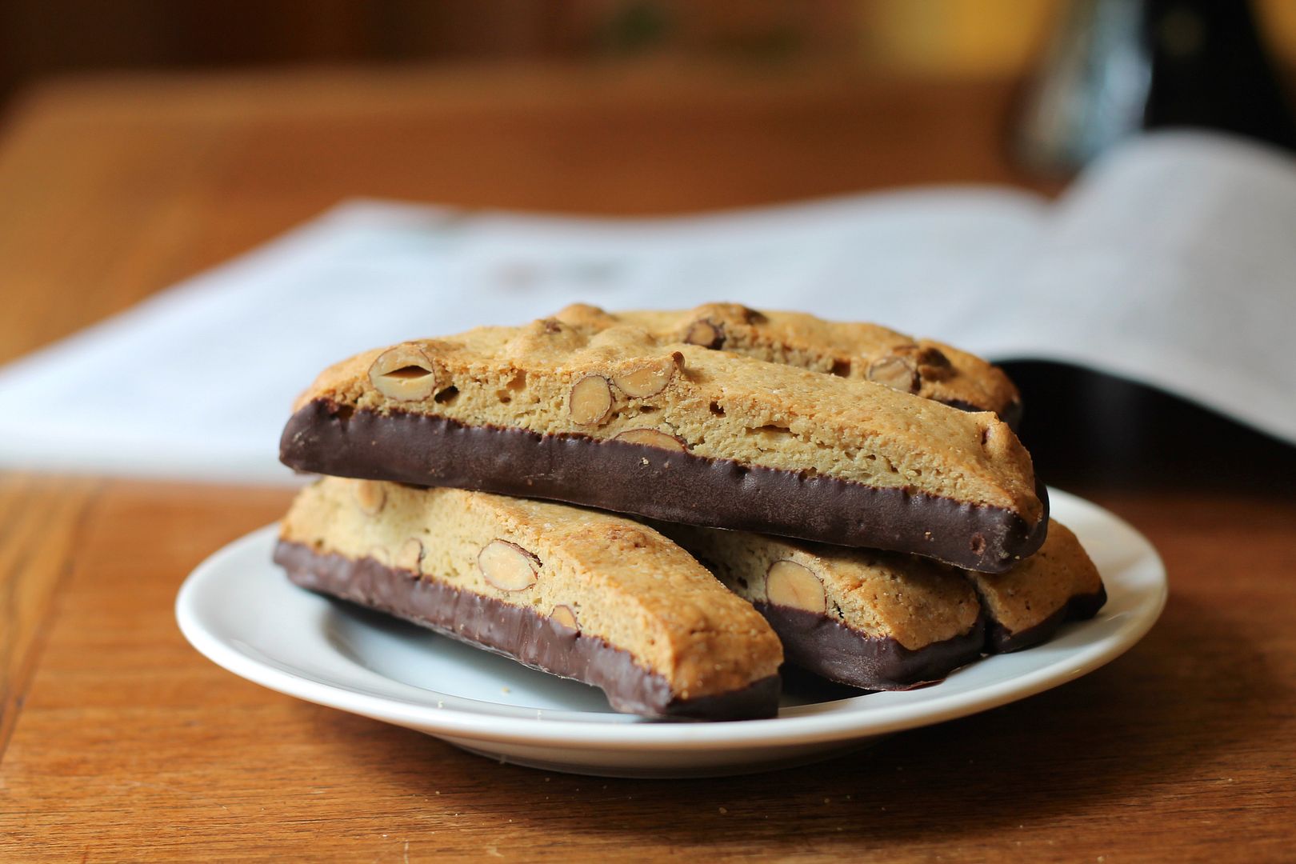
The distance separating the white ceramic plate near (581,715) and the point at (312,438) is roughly 7.1 centimetres.
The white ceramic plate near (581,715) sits 31.8 centimetres from the camera.
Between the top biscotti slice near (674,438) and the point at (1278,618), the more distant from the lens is the point at (1278,618).
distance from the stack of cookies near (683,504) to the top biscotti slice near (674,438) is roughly 1.1 centimetres
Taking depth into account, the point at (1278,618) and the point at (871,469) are 12.2 centimetres apart.
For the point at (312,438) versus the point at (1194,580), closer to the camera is the point at (312,438).
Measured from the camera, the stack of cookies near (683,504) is 34.2 centimetres away.
